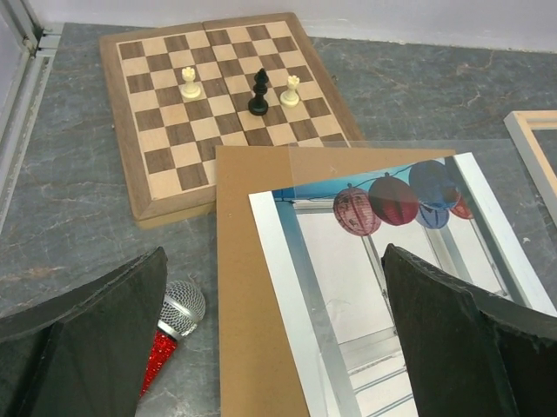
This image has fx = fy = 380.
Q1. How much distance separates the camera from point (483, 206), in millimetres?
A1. The camera is 452 mm from point (483, 206).

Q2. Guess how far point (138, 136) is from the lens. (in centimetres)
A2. It's roughly 43.7 cm from the lens.

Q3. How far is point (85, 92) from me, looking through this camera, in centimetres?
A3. I'd say 49.0 cm.

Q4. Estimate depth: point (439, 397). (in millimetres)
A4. Somewhere near 100 mm.

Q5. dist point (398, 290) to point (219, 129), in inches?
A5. 14.3 in or so.

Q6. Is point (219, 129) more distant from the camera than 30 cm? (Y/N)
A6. Y

